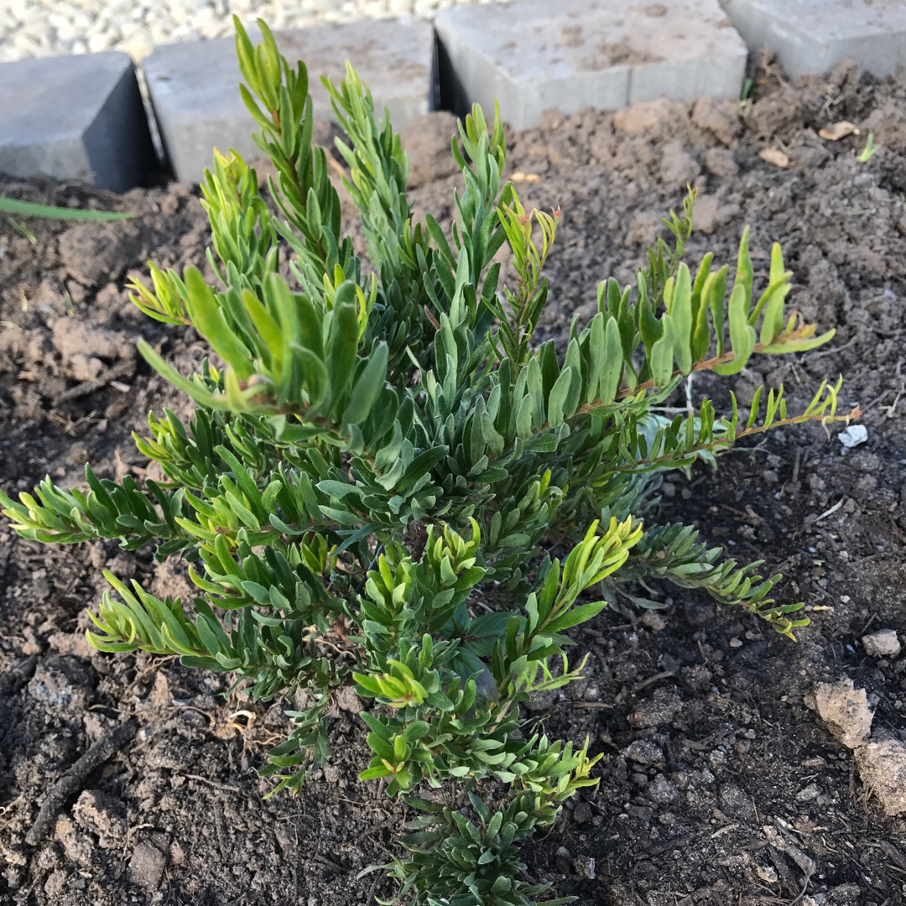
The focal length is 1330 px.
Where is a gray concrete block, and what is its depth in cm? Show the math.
Position in the image: (325, 52)
Edges: (156, 111), (433, 52)
Span in the image = sqrt((433 - 156)^2 + (111 - 52)^2) = 283 px
Physical span: about 19.4 cm
Distance from the camera = focal length * physical span / span in the image = 1330 * 19.4 / 283 = 91.2 cm
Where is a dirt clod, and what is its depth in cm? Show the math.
Position in the image: (845, 711)
Edges: (827, 683), (863, 742)
Span in the image = sqrt((863 - 827)^2 + (742 - 683)^2) = 69 px
Physical span: about 2.9 cm
Distance from the camera = focal length * physical span / span in the image = 1330 * 2.9 / 69 = 55.9 cm
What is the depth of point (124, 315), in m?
0.775
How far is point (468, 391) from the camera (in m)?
0.493
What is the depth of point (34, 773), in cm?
56.6
